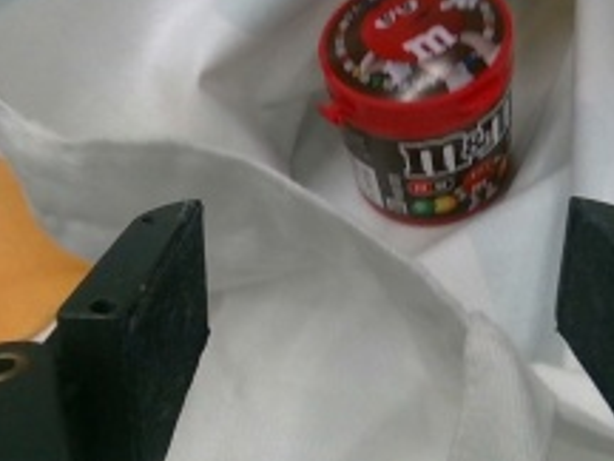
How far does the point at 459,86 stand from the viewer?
0.18 metres

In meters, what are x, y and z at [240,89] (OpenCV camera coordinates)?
(-0.026, -0.055, 0.237)

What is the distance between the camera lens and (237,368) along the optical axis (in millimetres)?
177

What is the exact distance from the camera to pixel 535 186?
0.696 feet

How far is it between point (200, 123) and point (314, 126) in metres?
0.07

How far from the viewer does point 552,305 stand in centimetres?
19.1

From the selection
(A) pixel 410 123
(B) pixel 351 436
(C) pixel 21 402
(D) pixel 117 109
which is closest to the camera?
(C) pixel 21 402

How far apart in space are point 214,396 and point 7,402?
121 millimetres

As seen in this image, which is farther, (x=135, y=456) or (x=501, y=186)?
(x=501, y=186)

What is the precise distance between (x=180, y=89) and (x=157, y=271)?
152 mm

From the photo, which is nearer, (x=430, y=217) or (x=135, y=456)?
(x=135, y=456)

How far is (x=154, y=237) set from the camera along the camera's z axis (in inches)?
3.44

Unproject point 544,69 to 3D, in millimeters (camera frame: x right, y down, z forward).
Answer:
(103, -70, 263)

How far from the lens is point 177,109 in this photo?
0.22 metres

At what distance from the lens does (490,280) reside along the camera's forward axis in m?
0.20

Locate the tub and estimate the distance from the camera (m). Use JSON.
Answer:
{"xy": [424, 101], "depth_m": 0.185}

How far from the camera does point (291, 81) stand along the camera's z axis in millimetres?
248
